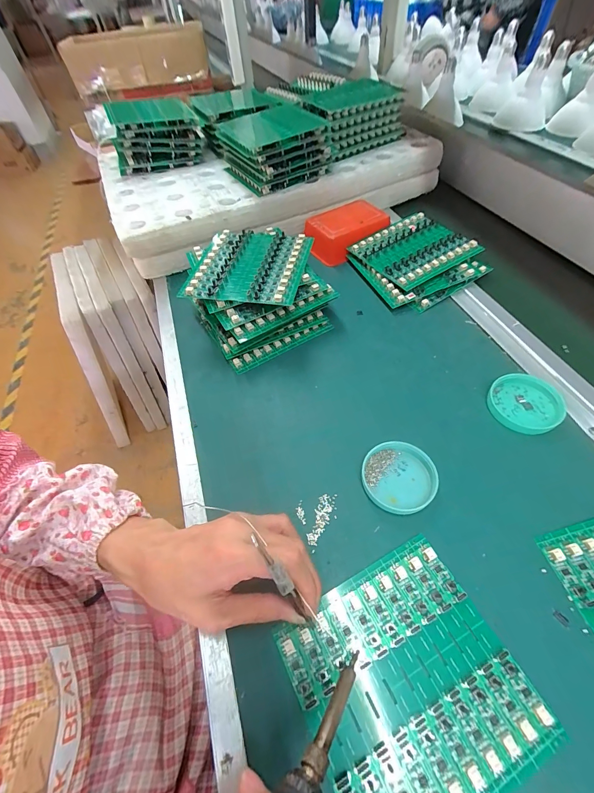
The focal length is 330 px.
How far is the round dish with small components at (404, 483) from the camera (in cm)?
29.7
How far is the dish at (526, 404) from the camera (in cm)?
33.4
